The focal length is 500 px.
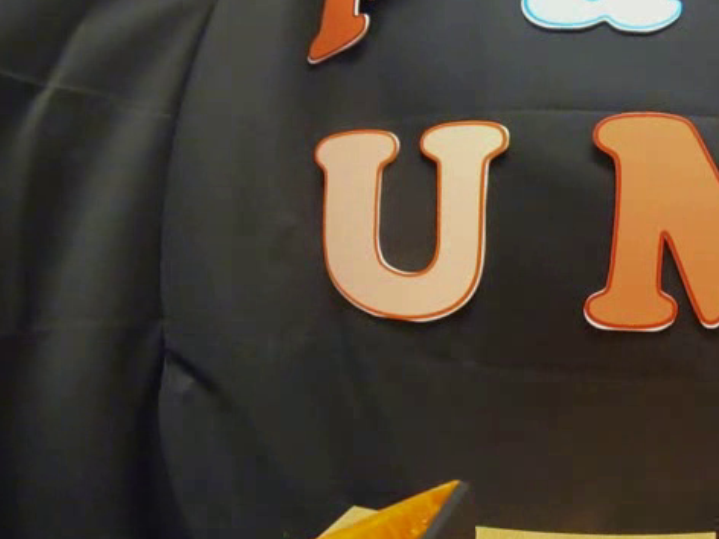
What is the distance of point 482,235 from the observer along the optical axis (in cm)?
64.2

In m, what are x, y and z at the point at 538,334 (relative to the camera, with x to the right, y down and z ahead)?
(0.238, 0.100, 0.619)

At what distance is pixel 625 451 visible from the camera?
571 mm

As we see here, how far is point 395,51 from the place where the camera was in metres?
0.726

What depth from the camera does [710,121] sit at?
47.6 cm

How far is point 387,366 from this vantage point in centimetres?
74.7

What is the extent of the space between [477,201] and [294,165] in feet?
1.113

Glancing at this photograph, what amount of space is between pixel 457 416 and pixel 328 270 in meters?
0.322

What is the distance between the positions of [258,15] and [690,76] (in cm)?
78.3

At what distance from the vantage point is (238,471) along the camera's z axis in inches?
31.09

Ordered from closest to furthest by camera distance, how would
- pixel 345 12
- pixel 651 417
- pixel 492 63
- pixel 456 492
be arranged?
pixel 456 492 → pixel 651 417 → pixel 492 63 → pixel 345 12

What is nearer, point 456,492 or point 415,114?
point 456,492

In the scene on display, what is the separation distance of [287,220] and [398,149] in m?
0.231

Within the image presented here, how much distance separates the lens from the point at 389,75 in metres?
0.729

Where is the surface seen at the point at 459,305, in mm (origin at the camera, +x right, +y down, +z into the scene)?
(137, 56, 661)

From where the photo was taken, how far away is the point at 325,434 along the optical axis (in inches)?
31.82

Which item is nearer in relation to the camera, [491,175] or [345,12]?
[491,175]

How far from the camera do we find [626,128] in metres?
0.533

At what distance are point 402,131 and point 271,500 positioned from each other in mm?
725

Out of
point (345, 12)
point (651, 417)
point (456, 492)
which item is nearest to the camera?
point (456, 492)

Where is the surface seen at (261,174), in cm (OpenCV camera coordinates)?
(-18.1, -17.7, 82.4)

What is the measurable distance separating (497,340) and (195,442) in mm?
567

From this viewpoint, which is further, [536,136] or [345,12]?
[345,12]
